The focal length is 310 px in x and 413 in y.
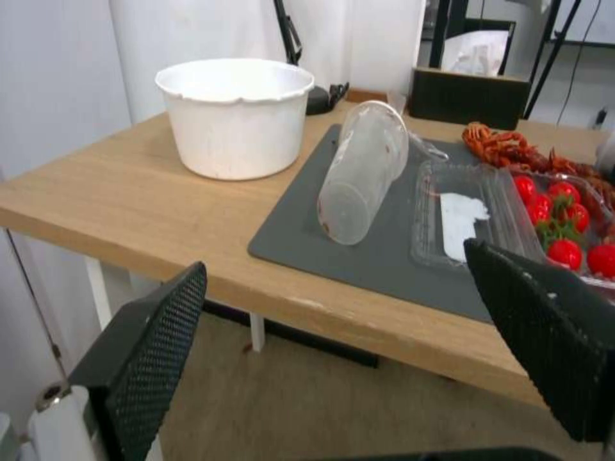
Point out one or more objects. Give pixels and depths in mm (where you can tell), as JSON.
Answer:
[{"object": "clear plastic cup", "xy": [362, 176]}, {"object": "white tub", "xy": [233, 114], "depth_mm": 376}]

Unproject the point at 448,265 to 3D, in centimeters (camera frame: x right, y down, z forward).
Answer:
(13.7, 2.2, 30.0)

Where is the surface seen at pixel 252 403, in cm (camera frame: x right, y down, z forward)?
(-18.5, 43.3, 106.6)

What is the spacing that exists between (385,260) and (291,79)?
12.60 inches

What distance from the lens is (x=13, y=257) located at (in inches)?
36.00

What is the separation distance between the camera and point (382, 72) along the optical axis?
756mm

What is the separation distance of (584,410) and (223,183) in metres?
0.41

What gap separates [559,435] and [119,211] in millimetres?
1360

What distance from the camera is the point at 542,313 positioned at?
7.9 centimetres

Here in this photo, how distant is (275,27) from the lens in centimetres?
83.0

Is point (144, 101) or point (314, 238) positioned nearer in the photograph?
point (314, 238)

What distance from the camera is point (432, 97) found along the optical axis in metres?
0.68

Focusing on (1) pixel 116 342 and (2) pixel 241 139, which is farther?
(2) pixel 241 139

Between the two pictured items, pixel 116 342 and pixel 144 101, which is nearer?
pixel 116 342

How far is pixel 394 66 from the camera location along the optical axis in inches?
29.27

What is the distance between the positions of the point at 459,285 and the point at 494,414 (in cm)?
103.3

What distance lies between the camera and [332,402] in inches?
42.46

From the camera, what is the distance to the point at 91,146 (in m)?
0.50
